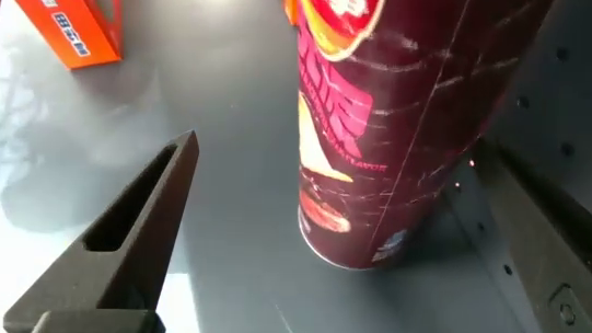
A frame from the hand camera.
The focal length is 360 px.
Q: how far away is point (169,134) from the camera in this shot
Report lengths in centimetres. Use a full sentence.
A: Along the camera's viewing axis, point (169,134) is 25.4 cm out.
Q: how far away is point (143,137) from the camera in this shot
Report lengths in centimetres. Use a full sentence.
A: Along the camera's viewing axis, point (143,137) is 25.3 cm out.
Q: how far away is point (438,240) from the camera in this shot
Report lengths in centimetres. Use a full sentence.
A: Along the camera's viewing axis, point (438,240) is 20.8 cm out.
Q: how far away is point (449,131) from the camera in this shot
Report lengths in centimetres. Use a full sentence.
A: Along the camera's viewing axis, point (449,131) is 9.2 cm out.
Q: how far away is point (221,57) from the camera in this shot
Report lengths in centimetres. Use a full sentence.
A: Along the camera's viewing axis, point (221,57) is 29.1 cm out.
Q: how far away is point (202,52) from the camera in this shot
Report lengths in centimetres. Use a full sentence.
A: Along the camera's viewing axis, point (202,52) is 29.5 cm out.
